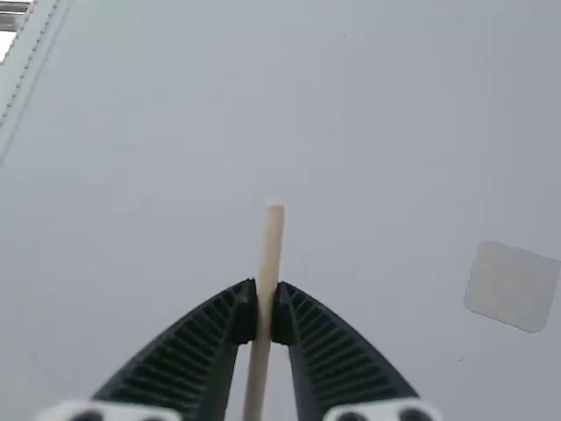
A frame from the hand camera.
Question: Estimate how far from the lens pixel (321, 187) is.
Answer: The depth is 13 in.

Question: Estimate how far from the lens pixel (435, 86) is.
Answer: The depth is 14 in.

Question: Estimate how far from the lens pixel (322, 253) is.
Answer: The depth is 13 in.

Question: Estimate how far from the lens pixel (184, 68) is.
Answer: The depth is 15 in.

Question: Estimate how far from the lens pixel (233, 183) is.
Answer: The depth is 14 in.

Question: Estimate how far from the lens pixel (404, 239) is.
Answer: The depth is 13 in.

